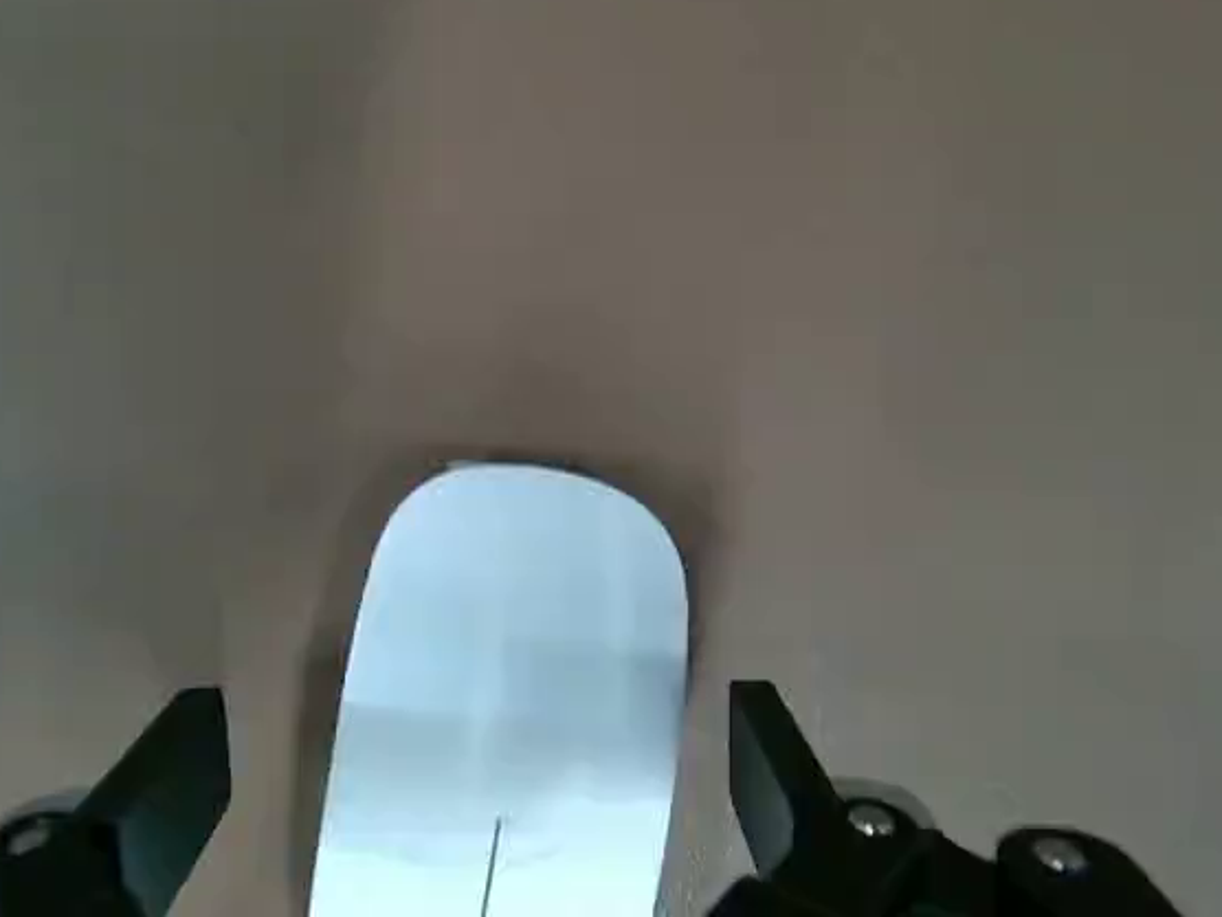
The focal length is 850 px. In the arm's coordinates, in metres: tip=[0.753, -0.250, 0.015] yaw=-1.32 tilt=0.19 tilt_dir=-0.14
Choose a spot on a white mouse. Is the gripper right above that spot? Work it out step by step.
White mouse: pixel (510, 665)
Going straight down, the gripper lands at: (485, 691)
Offset right in the image ≈ 0.004 m
Offset up in the image ≈ 0.008 m
Image right, in the arm's axes = (cos(yaw), sin(yaw)) = (cos(-1.32), sin(-1.32)) = (0.248, -0.969)
Image up, in the arm's axes = (-sin(yaw), cos(yaw)) = (0.969, 0.248)
Move = offset right × image right + offset up × image up = 0.004 × (0.248, -0.969) + 0.008 × (0.969, 0.248) = (0.009, -0.002) m
New position = tip + move = (0.753, -0.250) + (0.009, -0.002) = (0.762, -0.252) m
Length of the move = √(0.009² + (-0.002)²) = 0.009 m
Lined up (within 0.02 m)? 0.009 < 0.02, so yes
